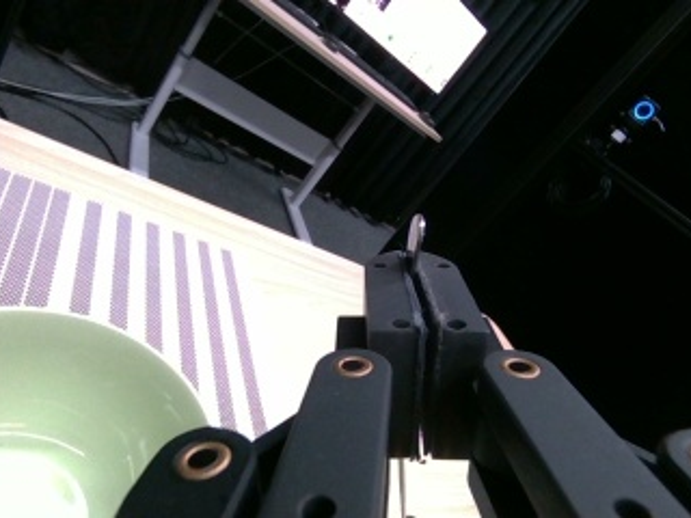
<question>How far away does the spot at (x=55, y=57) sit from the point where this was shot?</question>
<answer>1.994m</answer>
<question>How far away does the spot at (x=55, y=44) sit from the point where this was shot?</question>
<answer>1.971m</answer>
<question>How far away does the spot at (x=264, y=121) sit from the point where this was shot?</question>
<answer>2.044m</answer>
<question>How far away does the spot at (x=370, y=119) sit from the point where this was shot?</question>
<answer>2.458m</answer>
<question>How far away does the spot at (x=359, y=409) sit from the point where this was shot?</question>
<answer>0.061m</answer>
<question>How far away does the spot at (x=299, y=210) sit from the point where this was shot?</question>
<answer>2.280m</answer>
